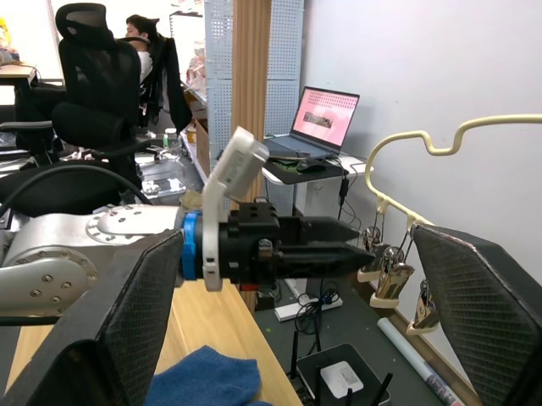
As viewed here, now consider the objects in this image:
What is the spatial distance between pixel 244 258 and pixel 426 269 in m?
0.150

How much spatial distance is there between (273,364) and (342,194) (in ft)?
2.692

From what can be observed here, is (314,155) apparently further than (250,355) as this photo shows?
Yes

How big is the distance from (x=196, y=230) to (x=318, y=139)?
49.48 inches

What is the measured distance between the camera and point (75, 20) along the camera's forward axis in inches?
54.37

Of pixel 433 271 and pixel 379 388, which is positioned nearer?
pixel 433 271

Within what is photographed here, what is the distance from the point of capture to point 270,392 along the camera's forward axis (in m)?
0.371

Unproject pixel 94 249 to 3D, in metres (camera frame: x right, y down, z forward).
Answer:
(-0.116, 0.032, 0.214)

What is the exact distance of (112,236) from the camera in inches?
8.80

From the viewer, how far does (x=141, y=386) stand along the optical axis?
0.073m

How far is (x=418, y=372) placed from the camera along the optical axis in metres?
1.146

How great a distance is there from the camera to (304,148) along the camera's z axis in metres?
1.383

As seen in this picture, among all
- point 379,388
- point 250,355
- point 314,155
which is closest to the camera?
point 250,355

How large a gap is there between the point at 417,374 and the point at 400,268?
3.792 feet

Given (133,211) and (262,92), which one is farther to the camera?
(262,92)

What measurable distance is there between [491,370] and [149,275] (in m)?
0.080

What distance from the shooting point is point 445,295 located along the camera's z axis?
8.8 centimetres

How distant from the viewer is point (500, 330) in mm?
68

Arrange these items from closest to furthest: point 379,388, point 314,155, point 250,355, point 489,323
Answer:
point 489,323 < point 250,355 < point 379,388 < point 314,155

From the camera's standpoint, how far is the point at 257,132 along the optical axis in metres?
0.479

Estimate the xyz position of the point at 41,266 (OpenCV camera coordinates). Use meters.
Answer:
(-0.143, 0.040, 0.203)

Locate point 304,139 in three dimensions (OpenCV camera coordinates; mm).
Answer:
(152, -283, 1514)
